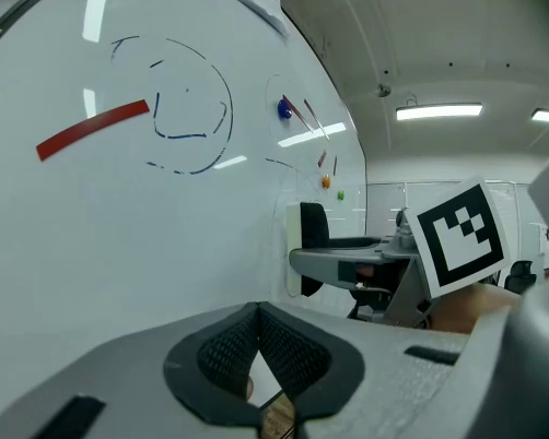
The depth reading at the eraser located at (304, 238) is nineteen centimetres.
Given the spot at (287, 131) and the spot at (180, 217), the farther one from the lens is the spot at (287, 131).
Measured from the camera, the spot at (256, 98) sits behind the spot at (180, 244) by six centimetres.
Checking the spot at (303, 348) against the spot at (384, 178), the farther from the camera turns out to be the spot at (384, 178).
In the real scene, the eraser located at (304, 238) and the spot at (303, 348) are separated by thirteen centimetres, point to point.
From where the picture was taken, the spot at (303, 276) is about eighteen centimetres away.
